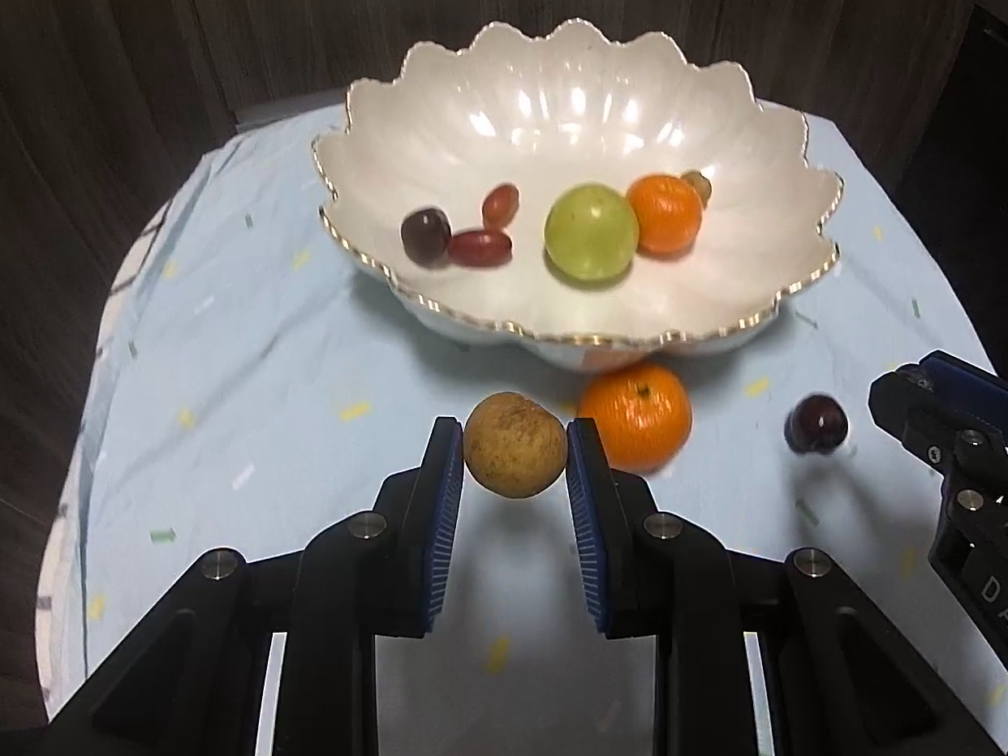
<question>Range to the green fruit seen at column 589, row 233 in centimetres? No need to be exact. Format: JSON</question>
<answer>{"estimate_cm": 24}</answer>
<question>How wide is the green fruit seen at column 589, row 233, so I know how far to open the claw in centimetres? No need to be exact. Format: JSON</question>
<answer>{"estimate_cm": 5}</answer>
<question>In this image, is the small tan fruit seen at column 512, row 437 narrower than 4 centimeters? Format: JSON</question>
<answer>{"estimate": true}</answer>
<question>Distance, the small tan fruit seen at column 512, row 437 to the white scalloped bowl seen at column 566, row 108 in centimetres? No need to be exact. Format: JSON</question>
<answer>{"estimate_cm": 29}</answer>
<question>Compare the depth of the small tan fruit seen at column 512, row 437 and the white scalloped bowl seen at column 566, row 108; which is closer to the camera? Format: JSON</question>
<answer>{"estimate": "small tan fruit"}</answer>
